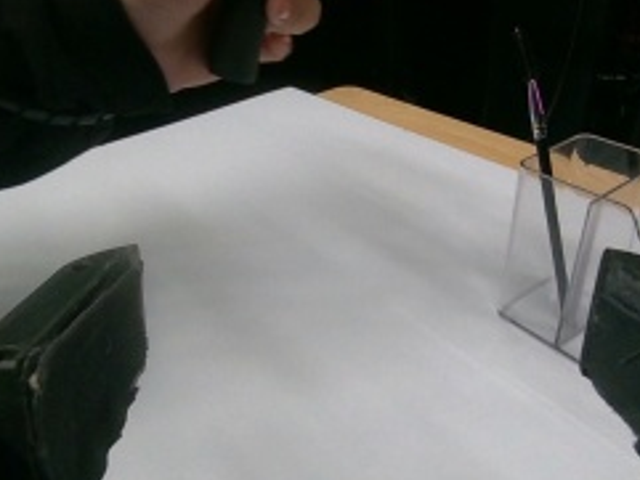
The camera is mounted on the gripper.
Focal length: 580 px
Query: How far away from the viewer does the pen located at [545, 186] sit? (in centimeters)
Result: It's roughly 29.2cm from the lens.
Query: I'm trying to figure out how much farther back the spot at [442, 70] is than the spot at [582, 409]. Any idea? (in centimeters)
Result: Depth difference is 144.4cm.
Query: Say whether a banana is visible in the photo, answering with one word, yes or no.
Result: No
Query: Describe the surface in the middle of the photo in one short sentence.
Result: It is a plain white sheet lying on a wooden table.
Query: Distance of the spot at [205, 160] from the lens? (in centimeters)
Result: About 55.9cm from the camera.
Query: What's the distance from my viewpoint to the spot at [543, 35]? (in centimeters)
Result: Roughly 148.7cm.
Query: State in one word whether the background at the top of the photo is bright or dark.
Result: Dark
